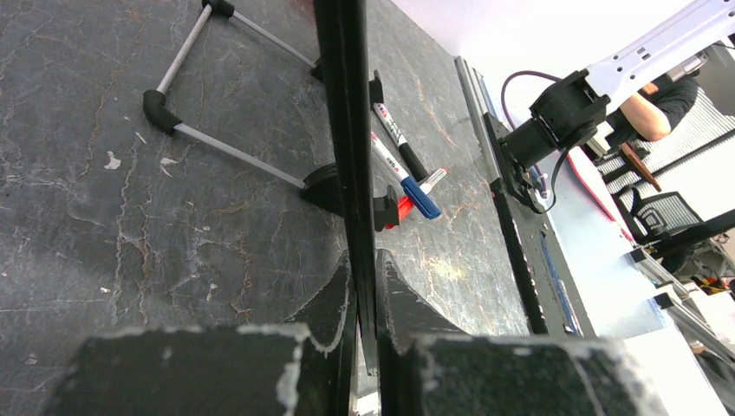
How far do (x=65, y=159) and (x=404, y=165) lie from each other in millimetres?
261

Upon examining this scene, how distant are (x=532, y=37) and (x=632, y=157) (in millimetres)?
3221

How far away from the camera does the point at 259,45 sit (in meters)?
0.311

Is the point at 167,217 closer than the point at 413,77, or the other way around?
the point at 167,217

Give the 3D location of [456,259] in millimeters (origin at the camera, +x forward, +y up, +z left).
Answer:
(336, -45, -74)

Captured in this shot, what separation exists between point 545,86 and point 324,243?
805 mm

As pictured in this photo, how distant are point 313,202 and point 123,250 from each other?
11.6 cm

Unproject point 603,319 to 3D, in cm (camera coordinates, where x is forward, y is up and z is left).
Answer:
(49.8, -14.7, -30.8)

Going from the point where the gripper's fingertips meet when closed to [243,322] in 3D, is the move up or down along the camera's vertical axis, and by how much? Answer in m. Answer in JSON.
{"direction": "down", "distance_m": 0.035}

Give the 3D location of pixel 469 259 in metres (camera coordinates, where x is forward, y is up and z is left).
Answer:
(0.351, -0.046, -0.089)

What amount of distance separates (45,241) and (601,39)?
94.5 centimetres

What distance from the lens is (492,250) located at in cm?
39.5

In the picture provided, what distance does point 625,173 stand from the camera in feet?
11.540

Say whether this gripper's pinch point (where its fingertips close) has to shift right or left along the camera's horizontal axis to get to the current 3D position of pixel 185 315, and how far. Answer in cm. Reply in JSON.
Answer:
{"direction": "left", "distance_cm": 8.0}

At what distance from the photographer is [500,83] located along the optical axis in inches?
33.58

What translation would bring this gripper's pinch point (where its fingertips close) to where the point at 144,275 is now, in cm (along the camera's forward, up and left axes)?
(1.0, -1.0, 9.6)

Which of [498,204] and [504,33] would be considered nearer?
[498,204]

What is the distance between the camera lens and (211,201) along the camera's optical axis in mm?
202

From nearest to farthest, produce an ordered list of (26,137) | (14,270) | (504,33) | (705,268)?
1. (14,270)
2. (26,137)
3. (504,33)
4. (705,268)

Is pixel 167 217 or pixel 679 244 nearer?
pixel 167 217

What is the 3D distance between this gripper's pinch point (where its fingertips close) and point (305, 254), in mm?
85

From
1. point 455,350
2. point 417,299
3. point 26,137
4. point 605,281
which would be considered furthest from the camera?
point 605,281

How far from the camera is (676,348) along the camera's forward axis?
0.666m

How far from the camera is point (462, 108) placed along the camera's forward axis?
1.949 feet

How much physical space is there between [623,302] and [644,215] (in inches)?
140.04

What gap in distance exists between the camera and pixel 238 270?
0.190m

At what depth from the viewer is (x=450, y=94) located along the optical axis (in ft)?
1.937
